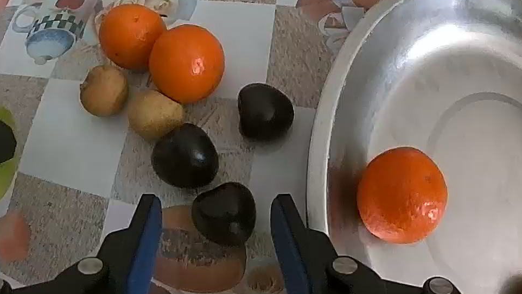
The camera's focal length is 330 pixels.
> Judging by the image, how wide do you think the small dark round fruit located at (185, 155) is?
2.7cm
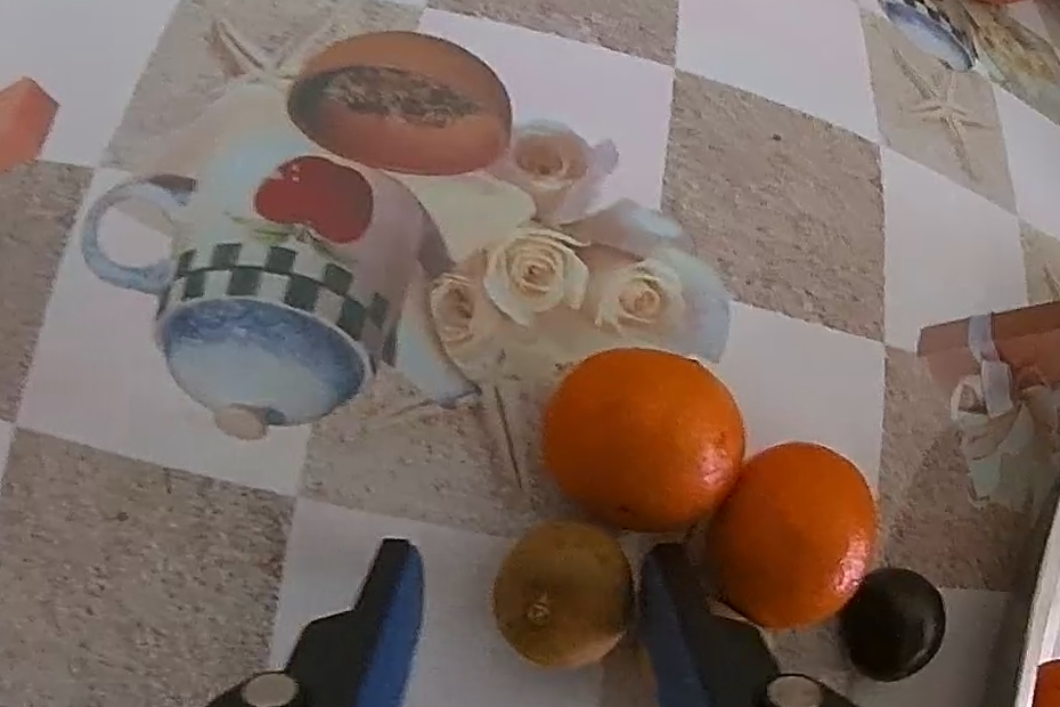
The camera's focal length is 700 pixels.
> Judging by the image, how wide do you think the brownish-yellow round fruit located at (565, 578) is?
2.4cm
